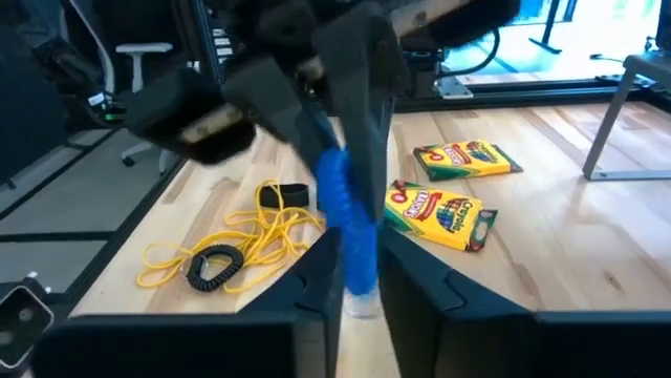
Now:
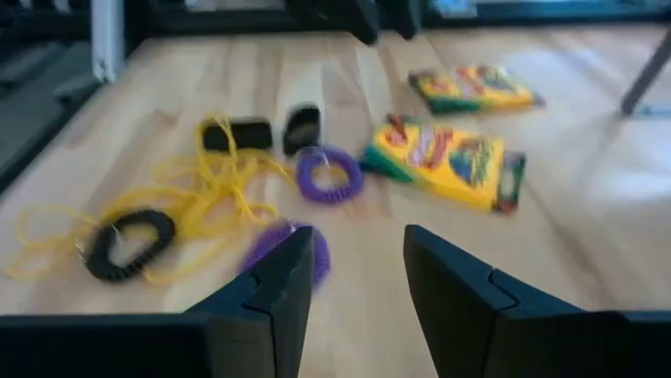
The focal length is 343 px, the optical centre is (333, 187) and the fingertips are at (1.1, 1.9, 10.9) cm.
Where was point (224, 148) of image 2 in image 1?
[275, 205]
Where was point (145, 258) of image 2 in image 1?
[226, 277]
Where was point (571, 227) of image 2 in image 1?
[525, 263]
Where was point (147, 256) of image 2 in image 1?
[227, 275]
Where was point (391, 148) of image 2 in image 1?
[395, 205]
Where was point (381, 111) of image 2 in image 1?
[391, 177]
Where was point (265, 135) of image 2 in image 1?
[304, 197]
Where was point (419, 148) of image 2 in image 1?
[416, 205]
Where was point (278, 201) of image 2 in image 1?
[312, 241]
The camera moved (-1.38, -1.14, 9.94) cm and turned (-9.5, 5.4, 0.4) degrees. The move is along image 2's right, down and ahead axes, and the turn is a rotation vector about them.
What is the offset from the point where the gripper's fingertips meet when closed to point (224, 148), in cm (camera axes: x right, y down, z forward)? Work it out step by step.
In image 1: (275, 205)
Lens distortion: small
Without the rotation = (275, 205) rotated by (9.5, -5.4, -0.4) degrees = (241, 148)
Shift in x = 241 - 224 = 17 px
Pixels from centre = 241 - 333 = -92 px
Depth = (focal length · move right - pixels from centre · move ahead) / shift = (343 · (-1.38) - (-92) · 9.94) / 17 = (-473.34 - (-914.48)) / 17 = 441.14 / 17 = 25.9 cm
Right of the camera = (x - centre x) · depth / focal length = (224 - 333) · 25.9 / 343 = -8.2 cm
Down from the camera = (y - centre y) · depth / focal length = (148 - 187) · 25.9 / 343 = -2.9 cm
Offset = (right, down, depth) - fingertips = (-8.2, -2.9, 25.9) - (1.1, 1.9, 10.9) = (-9.3, -4.8, 15.0) cm
Between the fingers? no
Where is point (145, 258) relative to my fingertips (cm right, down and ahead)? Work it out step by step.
In image 1: (226, 277)
Lens distortion: small
Without the rotation = (226, 277) rotated by (9.5, -5.4, -0.4) degrees = (194, 221)
Shift in x = 194 - 145 = 49 px
Pixels from centre = 194 - 333 = -139 px
Depth = (focal length · move right - pixels from centre · move ahead) / shift = (343 · (-1.38) - (-139) · 9.94) / 49 = (-473.34 - (-1381.66)) / 49 = 908.32 / 49 = 18.5 cm
Right of the camera ≈ -10.3 cm
Down from the camera ≈ 3.9 cm
Offset = (right, down, depth) - fingertips = (-10.3, 3.9, 18.5) - (1.1, 1.9, 10.9) = (-11.4, 2.0, 7.6) cm
Between the fingers? no
